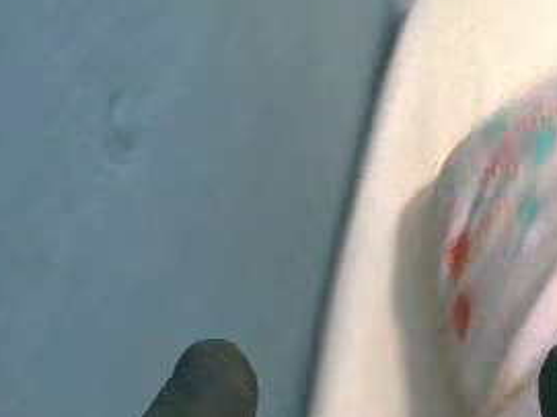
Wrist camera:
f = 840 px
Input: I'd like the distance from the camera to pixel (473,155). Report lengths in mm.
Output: 602 millimetres
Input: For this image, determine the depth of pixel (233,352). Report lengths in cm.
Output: 10.6 centimetres
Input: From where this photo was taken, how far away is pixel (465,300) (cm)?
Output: 54.9 centimetres
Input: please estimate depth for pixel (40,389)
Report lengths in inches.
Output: 10.9 inches
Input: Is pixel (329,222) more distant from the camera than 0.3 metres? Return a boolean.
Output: True
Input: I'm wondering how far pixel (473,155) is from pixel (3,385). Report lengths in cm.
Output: 42.1 centimetres
